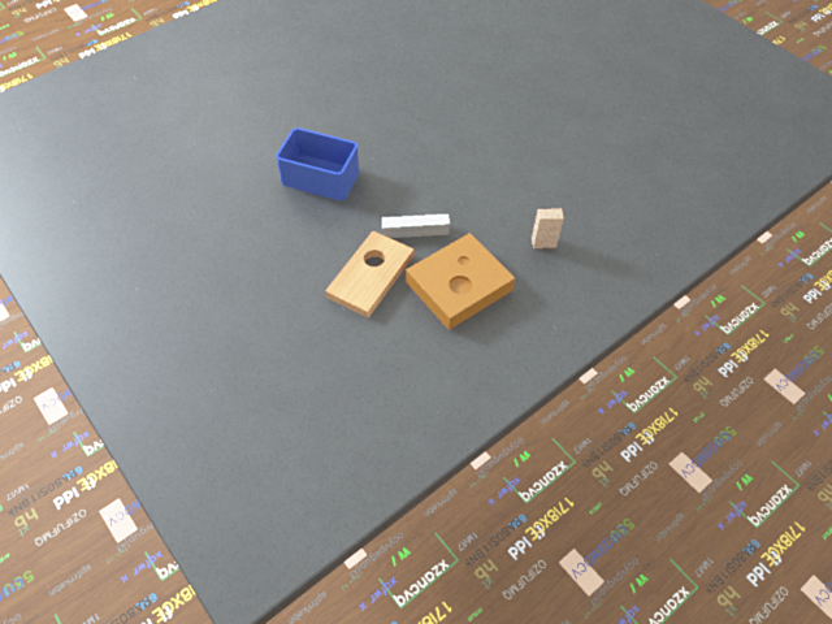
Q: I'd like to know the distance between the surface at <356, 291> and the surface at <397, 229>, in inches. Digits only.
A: 4.3
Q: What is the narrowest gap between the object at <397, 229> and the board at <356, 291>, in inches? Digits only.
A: 0.2
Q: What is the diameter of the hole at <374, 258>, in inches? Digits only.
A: 1.1
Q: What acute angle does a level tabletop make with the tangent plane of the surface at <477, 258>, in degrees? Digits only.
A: 0
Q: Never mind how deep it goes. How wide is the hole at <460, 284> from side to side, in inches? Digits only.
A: 1.1
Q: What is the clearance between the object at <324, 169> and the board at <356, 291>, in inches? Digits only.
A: 3.1
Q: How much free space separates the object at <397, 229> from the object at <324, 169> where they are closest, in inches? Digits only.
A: 2.9
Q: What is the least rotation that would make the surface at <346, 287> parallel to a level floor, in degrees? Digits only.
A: 0
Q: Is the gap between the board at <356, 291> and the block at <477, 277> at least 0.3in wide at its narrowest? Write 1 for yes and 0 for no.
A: 1
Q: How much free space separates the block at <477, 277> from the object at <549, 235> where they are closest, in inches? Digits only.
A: 2.6
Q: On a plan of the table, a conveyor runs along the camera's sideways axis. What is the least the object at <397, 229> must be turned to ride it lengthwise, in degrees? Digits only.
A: 5
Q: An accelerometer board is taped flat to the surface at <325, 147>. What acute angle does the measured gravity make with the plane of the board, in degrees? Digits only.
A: 0
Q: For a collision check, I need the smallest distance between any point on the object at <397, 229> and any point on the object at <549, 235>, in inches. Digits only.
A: 4.3
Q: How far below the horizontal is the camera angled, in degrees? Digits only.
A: 56
